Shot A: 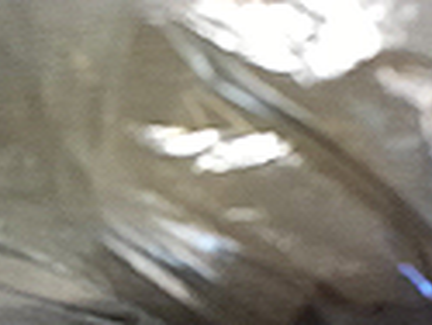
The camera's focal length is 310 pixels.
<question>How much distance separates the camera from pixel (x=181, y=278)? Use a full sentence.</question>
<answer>Pixel (x=181, y=278) is at a depth of 21.7 cm.</answer>
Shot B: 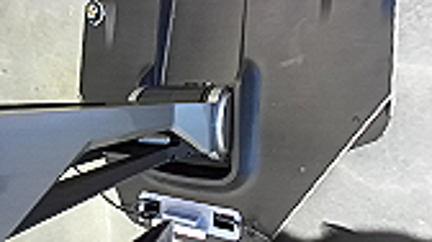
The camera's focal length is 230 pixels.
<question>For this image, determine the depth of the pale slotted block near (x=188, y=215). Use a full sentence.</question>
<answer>From the viewpoint of this photo, the pale slotted block near (x=188, y=215) is 42.5 cm away.</answer>
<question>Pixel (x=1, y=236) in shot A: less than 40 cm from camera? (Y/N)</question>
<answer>Y</answer>
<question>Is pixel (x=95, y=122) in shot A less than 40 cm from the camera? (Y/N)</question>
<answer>Y</answer>
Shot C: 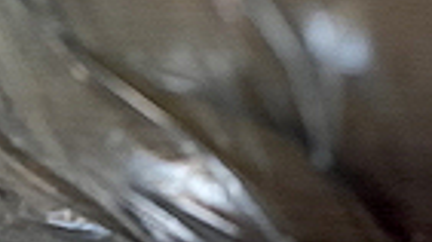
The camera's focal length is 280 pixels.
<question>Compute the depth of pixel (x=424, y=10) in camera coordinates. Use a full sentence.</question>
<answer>Pixel (x=424, y=10) has a depth from the camera of 5.8 cm.</answer>
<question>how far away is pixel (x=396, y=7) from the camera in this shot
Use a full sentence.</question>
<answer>Pixel (x=396, y=7) sits 5.9 cm from the camera.</answer>
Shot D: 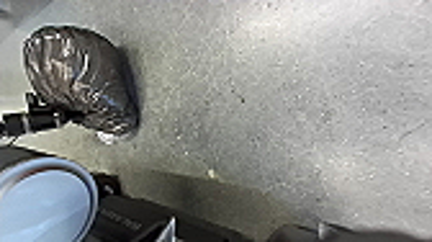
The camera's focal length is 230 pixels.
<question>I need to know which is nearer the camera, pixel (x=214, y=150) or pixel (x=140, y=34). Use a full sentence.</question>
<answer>Between pixel (x=214, y=150) and pixel (x=140, y=34), the one closer to the camera is pixel (x=214, y=150).</answer>
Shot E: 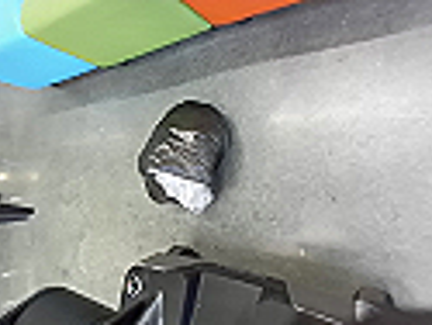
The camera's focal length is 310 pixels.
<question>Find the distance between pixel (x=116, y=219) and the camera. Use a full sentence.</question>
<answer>From the viewpoint of this photo, pixel (x=116, y=219) is 134.3 cm away.</answer>
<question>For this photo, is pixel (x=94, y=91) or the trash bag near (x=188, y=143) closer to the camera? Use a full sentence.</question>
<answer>Comparing pixel (x=94, y=91) and the trash bag near (x=188, y=143), the smaller distance from the camera belongs to the trash bag near (x=188, y=143).</answer>
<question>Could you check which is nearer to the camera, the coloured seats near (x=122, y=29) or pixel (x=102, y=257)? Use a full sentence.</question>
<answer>Of the two, the coloured seats near (x=122, y=29) and pixel (x=102, y=257), the one nearest the camera is the coloured seats near (x=122, y=29).</answer>
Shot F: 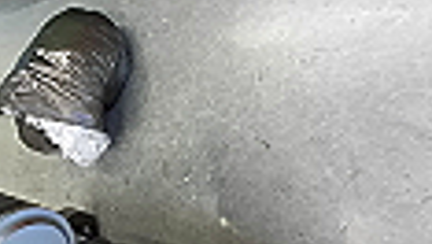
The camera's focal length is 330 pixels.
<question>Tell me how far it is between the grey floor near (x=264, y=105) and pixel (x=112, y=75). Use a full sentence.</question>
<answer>The distance separating the grey floor near (x=264, y=105) and pixel (x=112, y=75) is roughly 33.3 cm.</answer>
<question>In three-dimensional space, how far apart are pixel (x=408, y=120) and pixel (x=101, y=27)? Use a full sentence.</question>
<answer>The estimated distance from pixel (x=101, y=27) to pixel (x=408, y=120) is 60.2 cm.</answer>
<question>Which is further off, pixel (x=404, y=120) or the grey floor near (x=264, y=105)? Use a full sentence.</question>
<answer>Of pixel (x=404, y=120) and the grey floor near (x=264, y=105), the more remote from the camera is the grey floor near (x=264, y=105).</answer>
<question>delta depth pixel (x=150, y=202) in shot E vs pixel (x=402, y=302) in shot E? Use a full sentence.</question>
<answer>The additional distance from the camera to pixel (x=150, y=202) in shot E, beyond pixel (x=402, y=302) in shot E, is 49.9 cm.</answer>
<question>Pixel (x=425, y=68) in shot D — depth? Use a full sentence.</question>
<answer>The estimated depth of pixel (x=425, y=68) in shot D from the camera is 28.6 cm.</answer>
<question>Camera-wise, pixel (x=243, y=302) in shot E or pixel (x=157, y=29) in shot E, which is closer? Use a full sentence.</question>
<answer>Weighing pixel (x=243, y=302) in shot E against pixel (x=157, y=29) in shot E for camera distance, the nearer is pixel (x=243, y=302) in shot E.</answer>
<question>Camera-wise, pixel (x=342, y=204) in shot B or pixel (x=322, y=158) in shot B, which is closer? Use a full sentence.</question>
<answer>Checking pixel (x=342, y=204) in shot B against pixel (x=322, y=158) in shot B, the one with less depth is pixel (x=322, y=158) in shot B.</answer>
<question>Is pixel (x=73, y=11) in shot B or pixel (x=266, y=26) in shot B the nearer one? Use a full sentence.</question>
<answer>Weighing pixel (x=73, y=11) in shot B against pixel (x=266, y=26) in shot B for camera distance, the nearer is pixel (x=266, y=26) in shot B.</answer>
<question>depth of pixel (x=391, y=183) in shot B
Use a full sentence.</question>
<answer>Looking through the camera, pixel (x=391, y=183) in shot B is about 58.5 cm away.</answer>
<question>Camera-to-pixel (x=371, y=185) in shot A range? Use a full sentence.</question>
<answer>The camera's distance to pixel (x=371, y=185) in shot A comes out to 23.0 cm.</answer>
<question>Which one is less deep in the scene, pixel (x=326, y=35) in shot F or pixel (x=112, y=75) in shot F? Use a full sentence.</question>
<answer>From the camera's viewpoint, the closer of pixel (x=326, y=35) in shot F and pixel (x=112, y=75) in shot F is pixel (x=326, y=35) in shot F.</answer>
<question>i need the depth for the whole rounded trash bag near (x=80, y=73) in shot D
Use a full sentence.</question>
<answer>The whole rounded trash bag near (x=80, y=73) in shot D has a depth from the camera of 51.8 cm.</answer>
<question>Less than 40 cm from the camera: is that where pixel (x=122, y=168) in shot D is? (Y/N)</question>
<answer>N</answer>
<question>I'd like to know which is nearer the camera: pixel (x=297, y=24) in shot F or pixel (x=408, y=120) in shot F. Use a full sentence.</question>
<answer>Between pixel (x=297, y=24) in shot F and pixel (x=408, y=120) in shot F, the one closer to the camera is pixel (x=408, y=120) in shot F.</answer>
